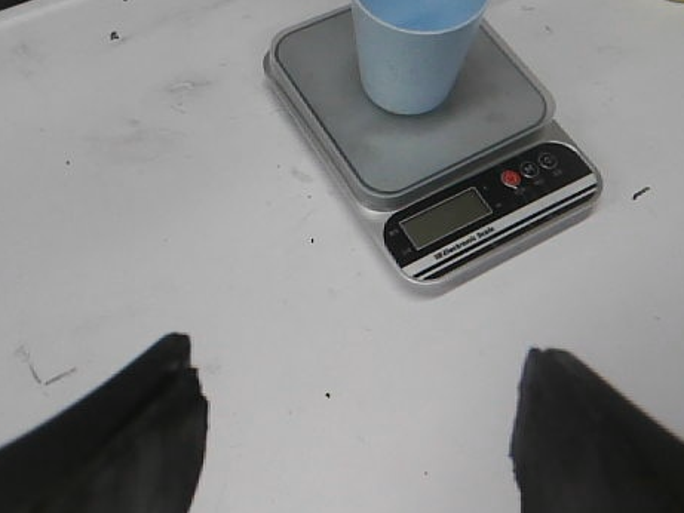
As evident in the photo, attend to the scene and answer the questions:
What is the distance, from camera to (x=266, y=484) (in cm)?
37.5

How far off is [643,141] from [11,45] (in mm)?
438

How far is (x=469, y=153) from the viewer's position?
0.43 metres

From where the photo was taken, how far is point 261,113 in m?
0.49

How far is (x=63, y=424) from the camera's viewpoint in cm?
8.8

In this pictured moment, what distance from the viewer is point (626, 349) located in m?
0.41

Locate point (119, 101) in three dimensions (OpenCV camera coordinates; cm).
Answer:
(-14.8, -10.4, 49.1)

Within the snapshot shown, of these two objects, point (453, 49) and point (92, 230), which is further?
point (92, 230)

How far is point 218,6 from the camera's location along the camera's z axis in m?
0.53

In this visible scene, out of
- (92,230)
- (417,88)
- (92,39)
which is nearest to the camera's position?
(417,88)

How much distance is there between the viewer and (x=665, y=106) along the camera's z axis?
19.57 inches

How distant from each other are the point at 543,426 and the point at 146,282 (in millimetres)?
351

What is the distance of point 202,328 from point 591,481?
340mm

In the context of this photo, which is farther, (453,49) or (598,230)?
(598,230)

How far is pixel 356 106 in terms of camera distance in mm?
444

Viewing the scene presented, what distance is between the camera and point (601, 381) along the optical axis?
0.332 ft

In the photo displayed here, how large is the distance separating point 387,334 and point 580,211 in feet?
0.46

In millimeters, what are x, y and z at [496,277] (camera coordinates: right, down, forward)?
(92, 13, 432)

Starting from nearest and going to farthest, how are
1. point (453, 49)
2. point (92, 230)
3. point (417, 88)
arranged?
point (453, 49) → point (417, 88) → point (92, 230)

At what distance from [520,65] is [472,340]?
0.601 feet

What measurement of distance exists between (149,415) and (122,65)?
1.491ft

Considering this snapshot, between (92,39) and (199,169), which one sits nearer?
(199,169)

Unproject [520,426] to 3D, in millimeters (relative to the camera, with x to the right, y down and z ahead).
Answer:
(29, 27, 118)
